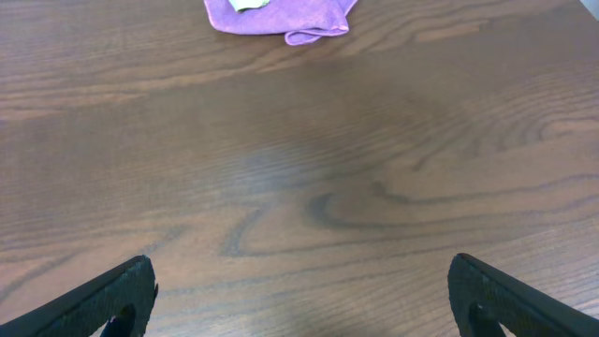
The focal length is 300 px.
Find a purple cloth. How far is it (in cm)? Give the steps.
Position in the image: (309, 19)
Edges: (211, 22), (347, 22)
Span in pixels = 347 - 211 = 136 px
True span ≈ 18.3 cm
Distance = focal length × true span / span in pixels = 300 × 18.3 / 136 = 40.4 cm
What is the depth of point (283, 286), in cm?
29.8
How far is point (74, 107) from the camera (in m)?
0.375
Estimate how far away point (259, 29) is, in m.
0.401
